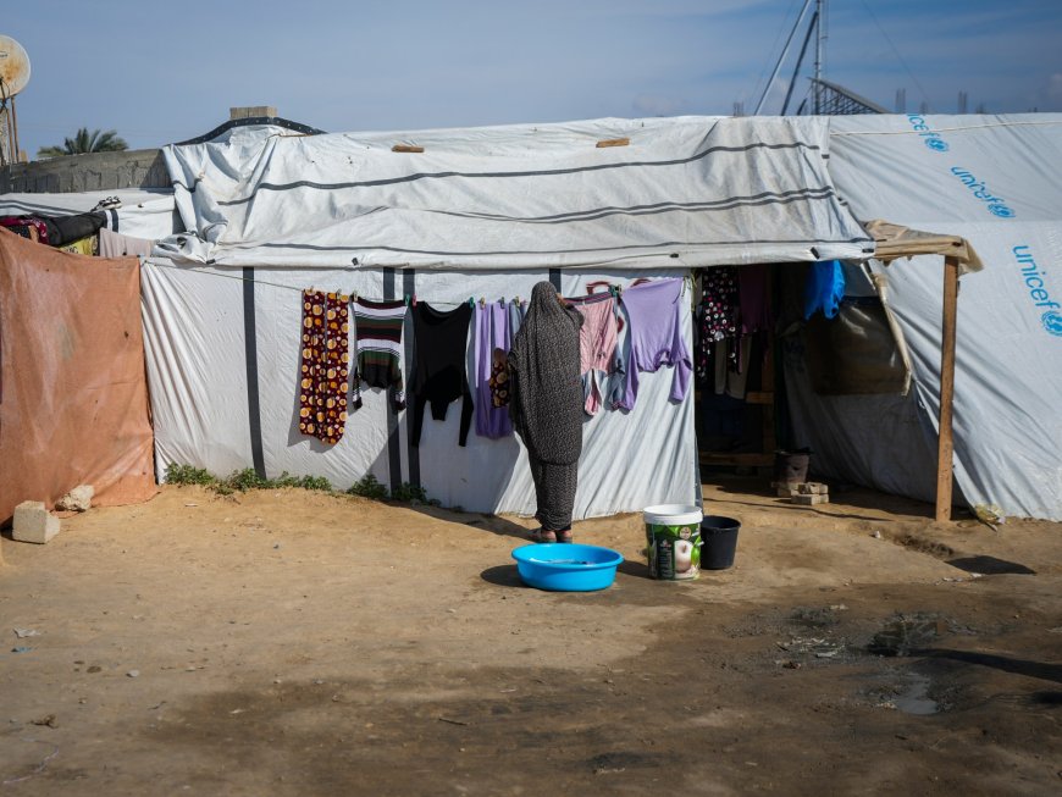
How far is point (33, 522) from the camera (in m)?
6.89
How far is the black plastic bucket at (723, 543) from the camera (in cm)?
669.9
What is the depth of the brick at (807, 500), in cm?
850.8
